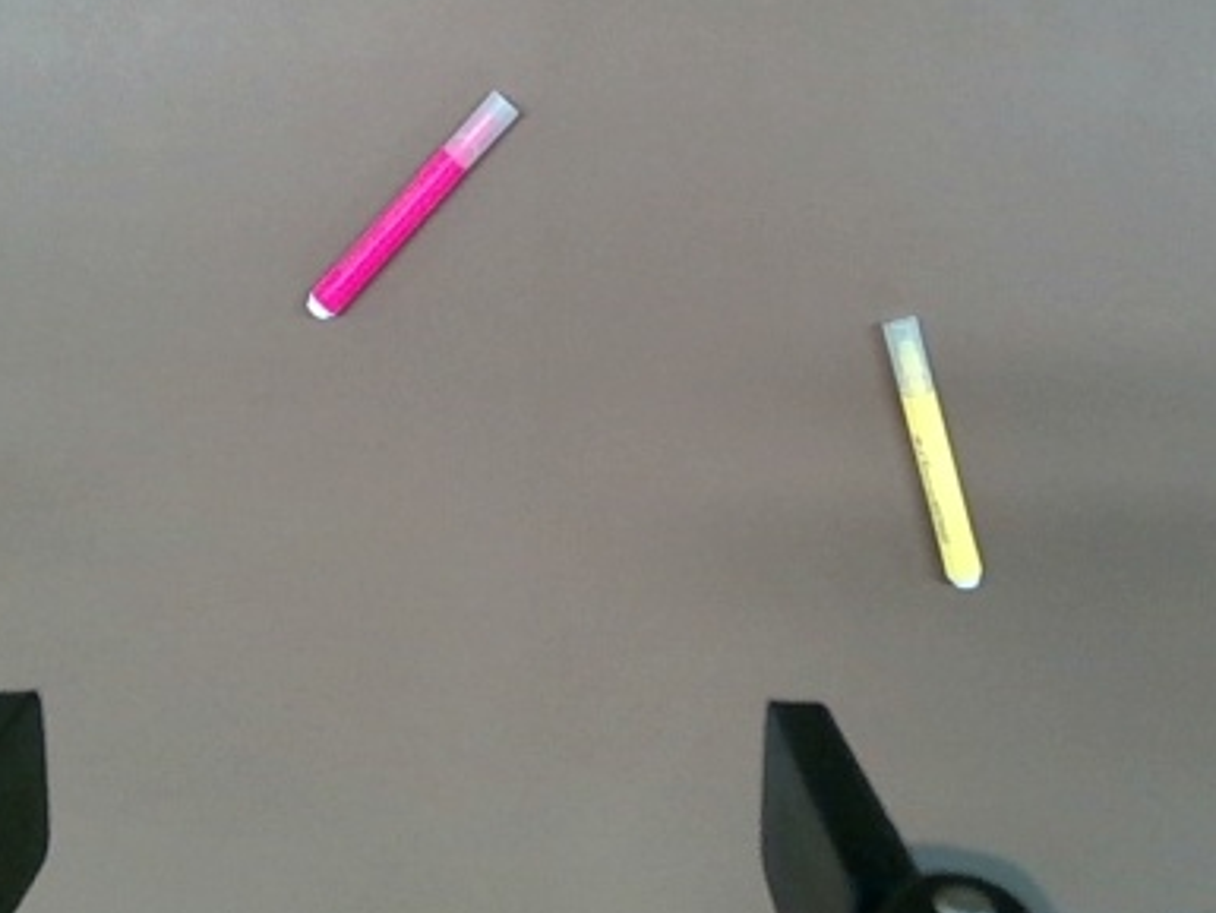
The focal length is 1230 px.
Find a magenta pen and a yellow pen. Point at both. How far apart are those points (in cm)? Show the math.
Magenta pen: pixel (437, 181), depth ≈ 56.1 cm
Yellow pen: pixel (901, 333), depth ≈ 56.3 cm
Offset in the image plane ≈ 22.5 cm
Depth offset = 56.3 − 56.1 = 0.2 cm
Total distance = √(offset in the image plane² + depth offset²) = √(22.5² + 0.2²) = 22.5 cm
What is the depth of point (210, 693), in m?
0.609
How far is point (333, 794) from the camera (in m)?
0.613
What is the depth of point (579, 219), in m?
0.567
